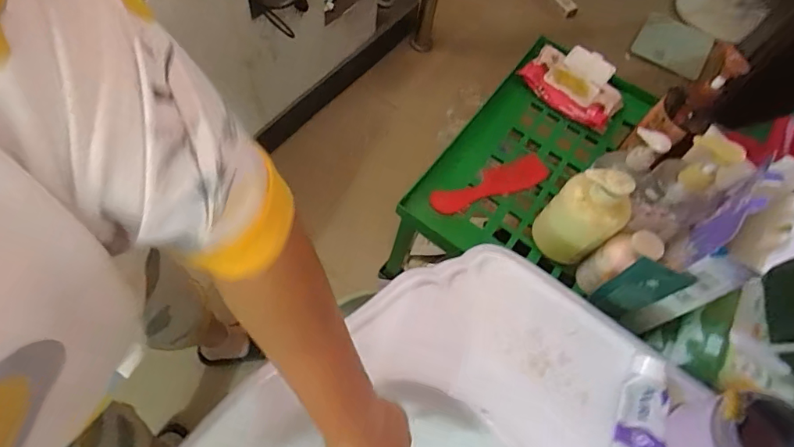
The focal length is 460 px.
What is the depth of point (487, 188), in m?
0.75
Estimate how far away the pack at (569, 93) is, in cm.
85.9
